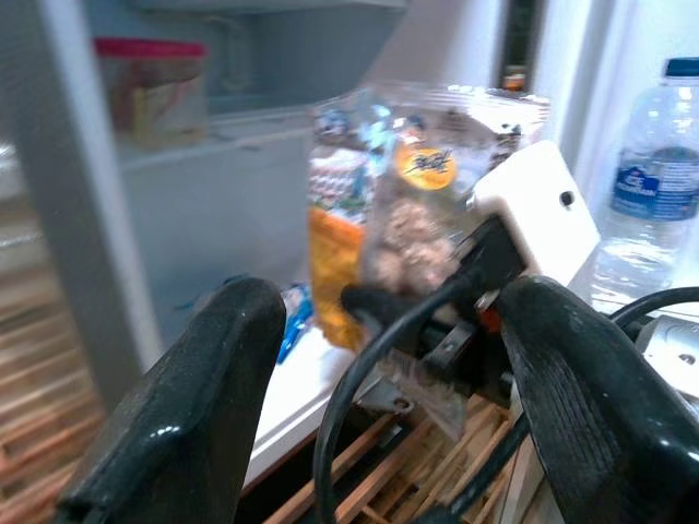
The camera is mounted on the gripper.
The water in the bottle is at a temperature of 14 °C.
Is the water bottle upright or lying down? Upright
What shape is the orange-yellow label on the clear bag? Oval
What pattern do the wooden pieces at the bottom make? Parallel slats
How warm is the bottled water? The bottled water is at 14 °C.
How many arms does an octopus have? An octopus has eight arms.
how far the bag @ (422, 209) from the surface at (414, 26)
Tell me briefly. 303 mm or so.
